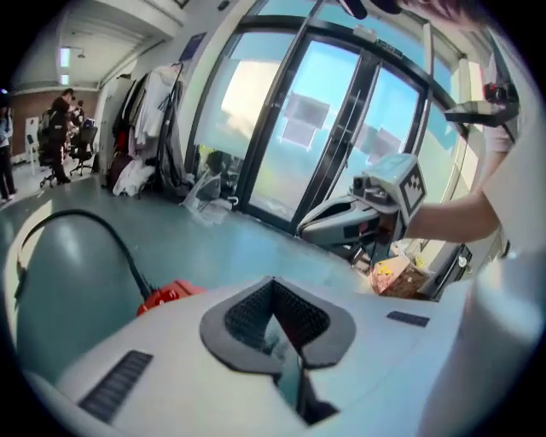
Which of the two, point x=245, y=136 or point x=163, y=265, is further from the camera?
a. point x=163, y=265
b. point x=245, y=136

b

Which is further off, point x=235, y=154 or point x=363, y=237?
a. point x=363, y=237
b. point x=235, y=154

b

Which of point x=336, y=131 and point x=228, y=137 is at the front, depth-wise?
a. point x=228, y=137
b. point x=336, y=131

b

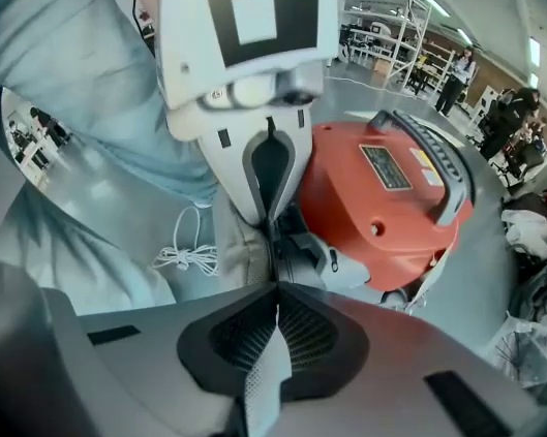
Which of the two, point x=358, y=233 or point x=247, y=273, is further from the camera?
a. point x=247, y=273
b. point x=358, y=233

a

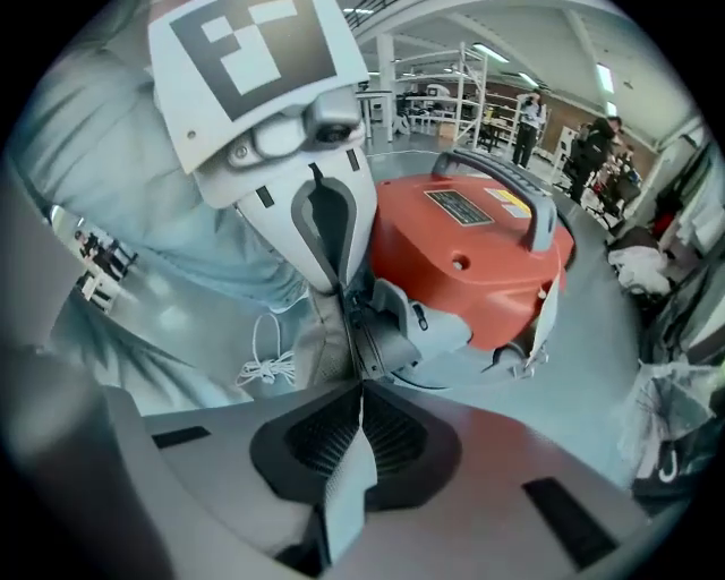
Which of the two, point x=341, y=152 or point x=330, y=256, is further from the camera?
a. point x=341, y=152
b. point x=330, y=256

b

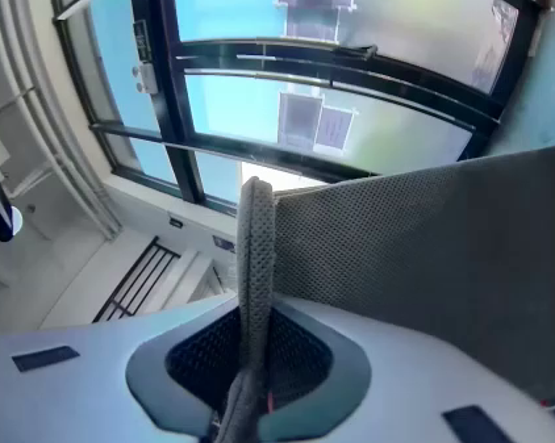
Which of the two, point x=293, y=326 or point x=372, y=113, is further from the camera?
a. point x=372, y=113
b. point x=293, y=326

a

